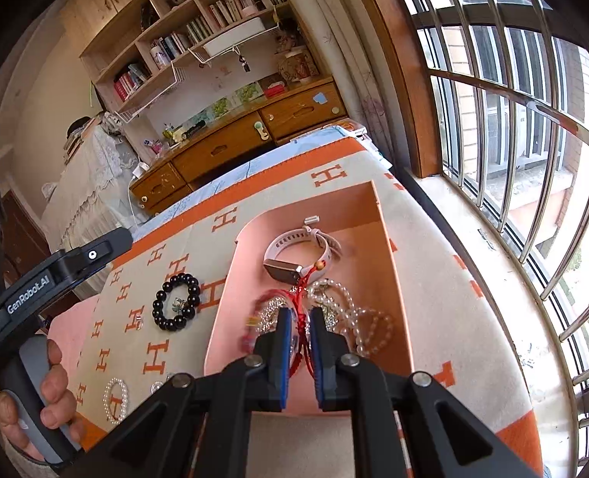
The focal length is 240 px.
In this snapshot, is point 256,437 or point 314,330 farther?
point 256,437

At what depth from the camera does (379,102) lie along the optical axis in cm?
80.0

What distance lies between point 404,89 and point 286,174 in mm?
548

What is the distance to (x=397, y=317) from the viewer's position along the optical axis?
0.145 metres

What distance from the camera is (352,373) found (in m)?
0.069

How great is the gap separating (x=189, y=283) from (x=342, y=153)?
300 mm

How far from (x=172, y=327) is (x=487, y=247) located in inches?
28.26

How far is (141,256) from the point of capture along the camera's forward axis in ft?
1.443

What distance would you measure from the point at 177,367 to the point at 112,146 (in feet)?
4.837

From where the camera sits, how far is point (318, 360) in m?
0.080

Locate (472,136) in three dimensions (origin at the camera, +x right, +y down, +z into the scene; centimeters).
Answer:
(66.5, -40.2, 63.5)

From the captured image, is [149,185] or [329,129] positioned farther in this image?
[149,185]

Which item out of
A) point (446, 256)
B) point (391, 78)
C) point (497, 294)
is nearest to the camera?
point (446, 256)

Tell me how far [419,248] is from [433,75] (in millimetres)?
662

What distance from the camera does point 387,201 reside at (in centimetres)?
23.9

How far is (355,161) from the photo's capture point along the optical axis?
328 millimetres

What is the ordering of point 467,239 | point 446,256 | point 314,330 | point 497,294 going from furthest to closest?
point 467,239, point 497,294, point 446,256, point 314,330

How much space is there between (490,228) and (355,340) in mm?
650

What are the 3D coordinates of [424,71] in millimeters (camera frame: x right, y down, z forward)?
(400, -535, 512)

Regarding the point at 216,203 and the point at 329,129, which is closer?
the point at 216,203

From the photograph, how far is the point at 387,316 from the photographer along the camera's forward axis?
0.149 meters

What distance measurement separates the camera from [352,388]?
0.066 metres

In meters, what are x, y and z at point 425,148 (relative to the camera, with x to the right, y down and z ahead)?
(0.466, -0.331, 0.705)
